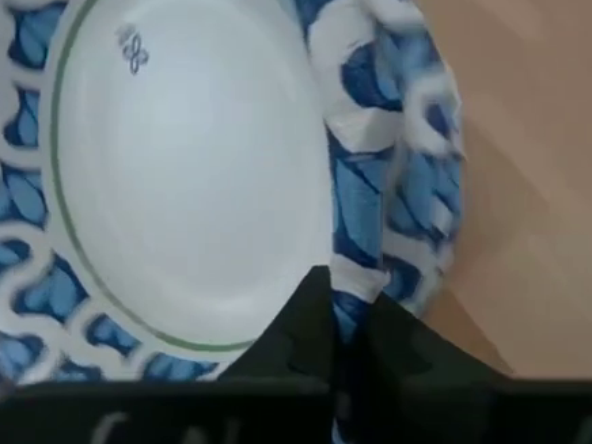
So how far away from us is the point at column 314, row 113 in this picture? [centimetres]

12.4

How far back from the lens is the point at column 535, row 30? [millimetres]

164

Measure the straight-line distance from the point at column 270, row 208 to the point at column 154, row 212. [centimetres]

5.0

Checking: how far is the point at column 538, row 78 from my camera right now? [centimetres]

16.1

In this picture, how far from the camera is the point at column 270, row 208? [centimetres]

13.9

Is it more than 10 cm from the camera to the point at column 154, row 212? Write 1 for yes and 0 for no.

1

